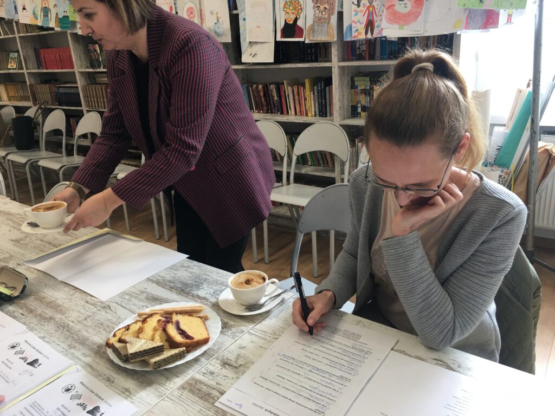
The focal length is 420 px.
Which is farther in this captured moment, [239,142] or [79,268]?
[239,142]

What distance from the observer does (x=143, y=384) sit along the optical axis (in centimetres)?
73

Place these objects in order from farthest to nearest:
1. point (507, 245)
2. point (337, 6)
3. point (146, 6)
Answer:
point (337, 6) → point (146, 6) → point (507, 245)

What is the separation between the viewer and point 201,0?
287 centimetres

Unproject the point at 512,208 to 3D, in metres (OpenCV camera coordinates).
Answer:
(0.45, 0.00, 0.80)

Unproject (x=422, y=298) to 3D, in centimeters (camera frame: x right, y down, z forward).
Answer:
(28, 17, 81)

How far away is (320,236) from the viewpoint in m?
3.11

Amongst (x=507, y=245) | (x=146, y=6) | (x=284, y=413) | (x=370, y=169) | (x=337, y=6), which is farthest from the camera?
(x=337, y=6)

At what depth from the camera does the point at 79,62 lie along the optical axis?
3.89 metres

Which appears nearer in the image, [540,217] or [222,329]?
[222,329]

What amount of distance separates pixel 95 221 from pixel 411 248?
80cm

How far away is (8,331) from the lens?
886 millimetres

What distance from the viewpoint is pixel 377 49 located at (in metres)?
2.47

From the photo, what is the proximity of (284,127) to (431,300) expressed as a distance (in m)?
2.56

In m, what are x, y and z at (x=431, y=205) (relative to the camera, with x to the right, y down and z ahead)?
(0.29, 0.00, 0.80)

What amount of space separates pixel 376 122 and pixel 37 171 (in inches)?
201

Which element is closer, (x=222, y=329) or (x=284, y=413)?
(x=284, y=413)

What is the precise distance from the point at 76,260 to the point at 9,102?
4657 millimetres

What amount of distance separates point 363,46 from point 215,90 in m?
1.61

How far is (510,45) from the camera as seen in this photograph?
2402 millimetres

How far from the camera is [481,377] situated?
0.70 metres

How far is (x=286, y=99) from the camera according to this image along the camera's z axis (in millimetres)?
2881

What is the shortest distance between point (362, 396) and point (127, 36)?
107cm
